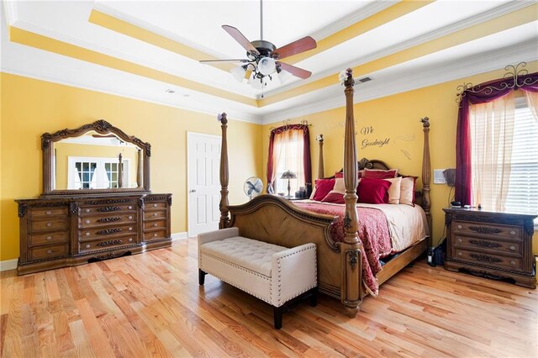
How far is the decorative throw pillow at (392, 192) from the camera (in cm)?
347.5
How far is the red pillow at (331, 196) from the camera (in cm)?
354.9
